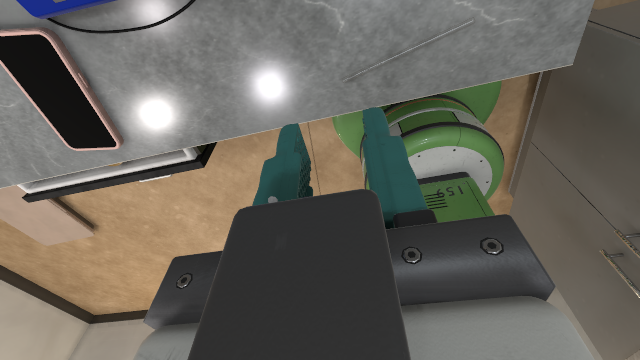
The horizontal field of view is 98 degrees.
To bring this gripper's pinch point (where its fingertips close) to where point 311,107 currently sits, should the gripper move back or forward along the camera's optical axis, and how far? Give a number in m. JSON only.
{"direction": "forward", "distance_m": 0.208}

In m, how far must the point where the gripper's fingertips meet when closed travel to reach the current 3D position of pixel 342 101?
0.217

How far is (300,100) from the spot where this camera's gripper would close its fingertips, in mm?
219

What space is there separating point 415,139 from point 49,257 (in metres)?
2.646

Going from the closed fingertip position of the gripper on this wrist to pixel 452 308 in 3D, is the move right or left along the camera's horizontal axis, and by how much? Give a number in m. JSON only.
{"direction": "right", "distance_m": 0.019}

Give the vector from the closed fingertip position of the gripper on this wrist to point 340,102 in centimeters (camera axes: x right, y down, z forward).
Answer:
(1.8, -7.6, 20.2)

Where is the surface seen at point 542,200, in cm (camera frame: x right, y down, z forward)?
(88.0, 8.1, 110.1)

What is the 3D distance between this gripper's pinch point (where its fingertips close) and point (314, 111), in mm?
222

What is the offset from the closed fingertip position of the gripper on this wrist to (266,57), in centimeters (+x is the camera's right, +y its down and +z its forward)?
(-7.0, -11.8, 16.6)

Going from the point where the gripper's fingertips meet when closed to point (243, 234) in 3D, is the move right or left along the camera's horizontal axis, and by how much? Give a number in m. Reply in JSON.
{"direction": "left", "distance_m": 0.023}

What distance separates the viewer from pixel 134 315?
8.446ft

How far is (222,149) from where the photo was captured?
4.421 ft

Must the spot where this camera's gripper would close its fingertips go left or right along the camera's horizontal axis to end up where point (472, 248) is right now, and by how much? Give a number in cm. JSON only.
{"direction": "right", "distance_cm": 2.7}

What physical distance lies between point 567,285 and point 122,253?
98.51 inches

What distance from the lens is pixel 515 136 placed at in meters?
1.273

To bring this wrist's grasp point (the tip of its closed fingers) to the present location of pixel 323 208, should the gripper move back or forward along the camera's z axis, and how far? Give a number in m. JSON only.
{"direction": "back", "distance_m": 0.102}

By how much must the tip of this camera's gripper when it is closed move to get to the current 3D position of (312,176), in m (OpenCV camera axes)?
(-0.047, 0.006, 1.298)

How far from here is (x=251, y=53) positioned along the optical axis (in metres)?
0.320

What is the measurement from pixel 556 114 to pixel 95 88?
1.234m

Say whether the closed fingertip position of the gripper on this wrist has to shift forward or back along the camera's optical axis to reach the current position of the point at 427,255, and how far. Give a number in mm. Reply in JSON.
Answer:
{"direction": "back", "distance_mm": 91}
